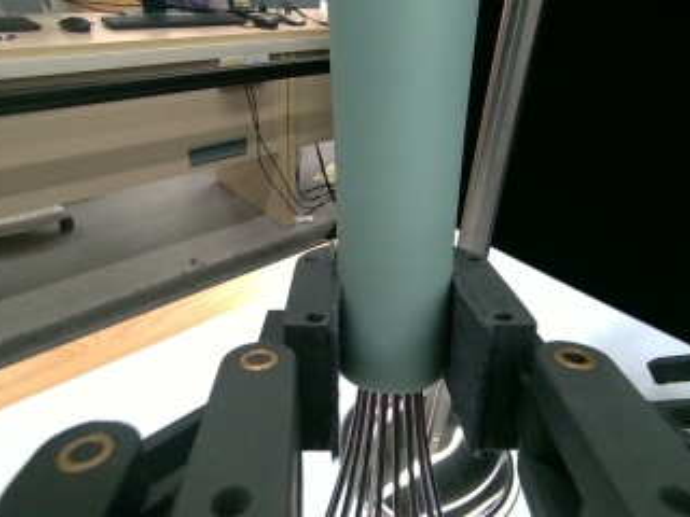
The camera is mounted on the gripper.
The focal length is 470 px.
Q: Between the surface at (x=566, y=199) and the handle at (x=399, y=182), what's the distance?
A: It comes to 126 cm.
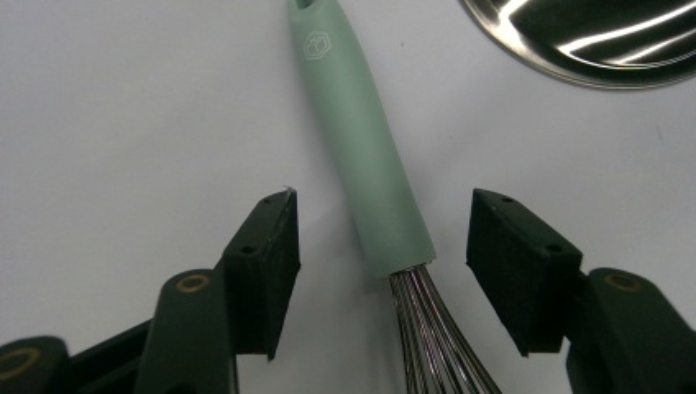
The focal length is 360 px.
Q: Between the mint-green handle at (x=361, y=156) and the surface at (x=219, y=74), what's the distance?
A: It comes to 7 cm.
